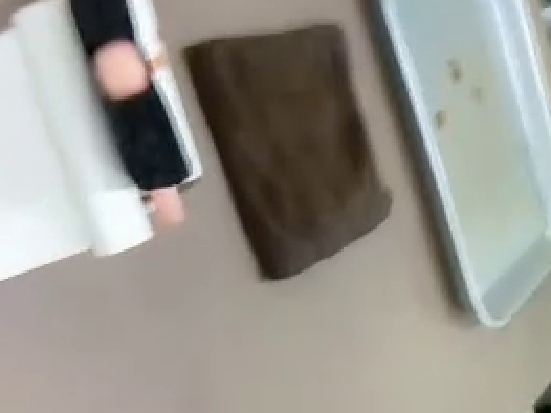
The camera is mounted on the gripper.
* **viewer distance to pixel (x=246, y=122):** 49.2 centimetres
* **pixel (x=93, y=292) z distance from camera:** 39.9 centimetres
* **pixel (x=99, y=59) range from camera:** 24.7 centimetres
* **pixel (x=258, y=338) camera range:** 48.7 centimetres
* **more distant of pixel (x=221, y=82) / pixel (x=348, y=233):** pixel (x=348, y=233)
